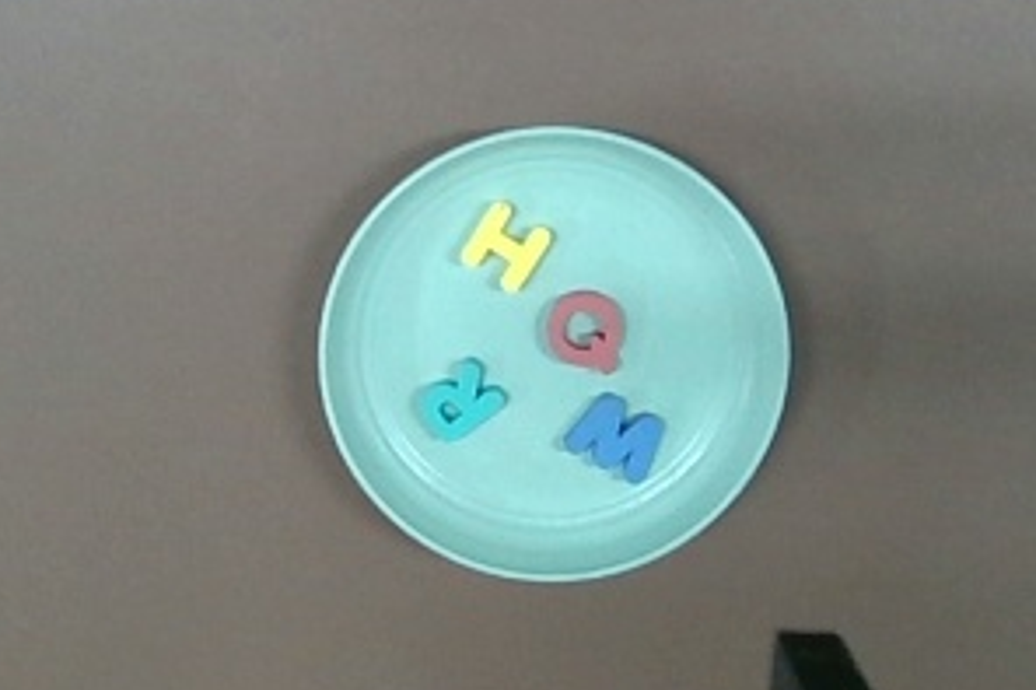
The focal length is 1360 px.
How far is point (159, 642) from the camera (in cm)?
62.3
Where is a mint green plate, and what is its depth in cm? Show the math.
Location: (474, 471)
Opposite edges: (320, 353), (789, 353)
Size in the image = 789 - 320 = 469 px
Physical size ≈ 19.9 cm
Distance from the camera = focal length × physical size / size in the image = 1360 × 19.9 / 469 = 57.7 cm
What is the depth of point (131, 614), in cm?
62.1
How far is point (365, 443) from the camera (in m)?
0.591
